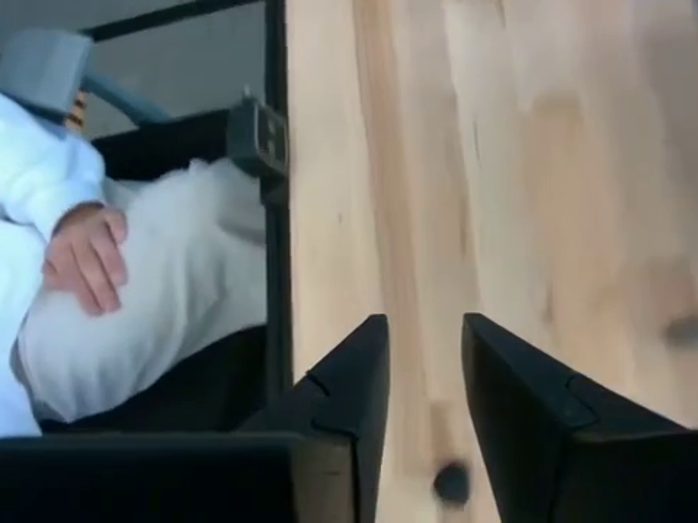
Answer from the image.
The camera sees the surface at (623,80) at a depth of 31.9 cm.
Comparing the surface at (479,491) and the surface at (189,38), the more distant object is the surface at (189,38).
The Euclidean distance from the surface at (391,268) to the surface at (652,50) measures 24.3 cm.
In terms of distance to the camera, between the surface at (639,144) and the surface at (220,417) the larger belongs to the surface at (220,417).
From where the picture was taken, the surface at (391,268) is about 34.2 cm away.
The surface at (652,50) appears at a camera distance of 31.7 cm.
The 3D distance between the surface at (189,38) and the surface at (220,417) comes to 151.4 cm.
